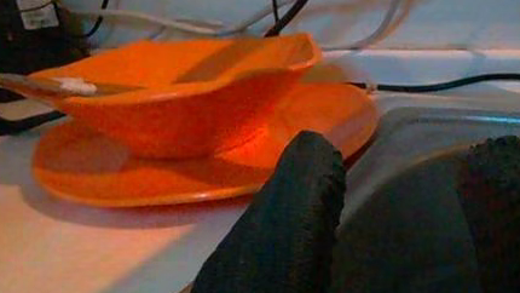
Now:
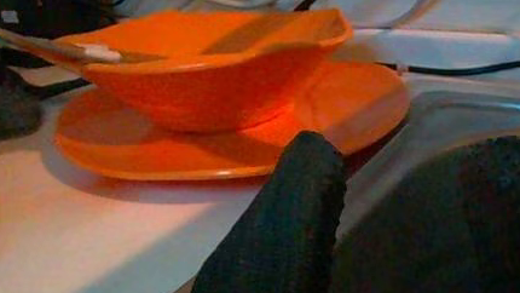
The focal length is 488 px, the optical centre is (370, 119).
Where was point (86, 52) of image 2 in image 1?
[62, 86]
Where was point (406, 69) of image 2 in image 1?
[375, 88]
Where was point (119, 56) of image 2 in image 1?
[94, 88]
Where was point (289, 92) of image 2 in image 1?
[263, 115]
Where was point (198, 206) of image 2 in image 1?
[179, 228]
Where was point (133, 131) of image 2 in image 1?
[111, 160]
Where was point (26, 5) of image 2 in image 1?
out of view
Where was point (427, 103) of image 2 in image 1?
[395, 119]
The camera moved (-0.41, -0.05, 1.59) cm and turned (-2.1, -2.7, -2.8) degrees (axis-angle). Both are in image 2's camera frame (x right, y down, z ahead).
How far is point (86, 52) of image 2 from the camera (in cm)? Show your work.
Match in image 1: (62, 86)
Lens distortion: small
With the camera's turn undone = (62, 86) rotated by (2.1, 2.7, 2.8) degrees = (95, 55)
Parallax in x = 95 − 86 = 9 px, too small to triangulate
Estimated depth ≈ 26.5 cm
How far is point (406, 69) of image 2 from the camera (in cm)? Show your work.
Match in image 1: (375, 88)
Lens distortion: small
With the camera's turn undone = (375, 88) rotated by (2.1, 2.7, 2.8) degrees = (400, 71)
Parallax in x = 400 − 406 = -6 px, too small to triangulate
Estimated depth ≈ 43.7 cm
